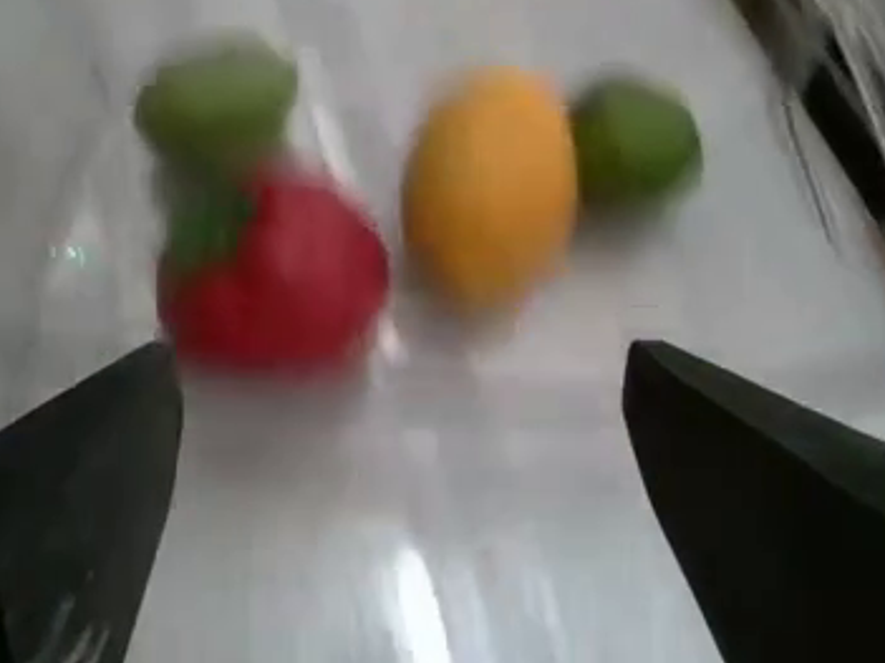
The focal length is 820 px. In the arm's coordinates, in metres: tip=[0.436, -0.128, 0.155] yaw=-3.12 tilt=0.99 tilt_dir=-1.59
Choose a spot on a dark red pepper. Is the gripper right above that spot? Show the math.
Dark red pepper: pixel (276, 265)
Where the gripper would land: (336, 620)
Offset right in the image: about -0.020 m
Offset up in the image: about 0.076 m
Image right, in the arm's axes = (cos(yaw), sin(yaw)) = (cos(-3.12), sin(-3.12)) = (-1.000, -0.022)
Image up, in the arm's axes = (-sin(yaw), cos(yaw)) = (0.022, -1.000)
Move = offset right * image right + offset up * image up = -0.020 * (-1.000, -0.022) + 0.076 * (0.022, -1.000) = (0.022, -0.076) m
New position = tip + move = (0.436, -0.128) + (0.022, -0.076) = (0.458, -0.204) m
Distance to move = sqrt(0.022^2 + (-0.076)^2) = 0.079 m
Lined up (within 0.02 m)? 0.079 >= 0.02, so no
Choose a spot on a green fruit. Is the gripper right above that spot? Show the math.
Green fruit: pixel (220, 89)
Where the gripper would land: (336, 620)
Offset right in the image: about -0.043 m
Offset up in the image: about 0.155 m
Image right, in the arm's axes = (cos(yaw), sin(yaw)) = (cos(-3.12), sin(-3.12)) = (-1.000, -0.022)
Image up, in the arm's axes = (-sin(yaw), cos(yaw)) = (0.022, -1.000)
Move = offset right * image right + offset up * image up = -0.043 * (-1.000, -0.022) + 0.155 * (0.022, -1.000) = (0.046, -0.154) m
New position = tip + move = (0.436, -0.128) + (0.046, -0.154) = (0.482, -0.282) m
Distance to move = sqrt(0.046^2 + (-0.154)^2) = 0.161 m
Lined up (within 0.02 m)? 0.161 >= 0.02, so no
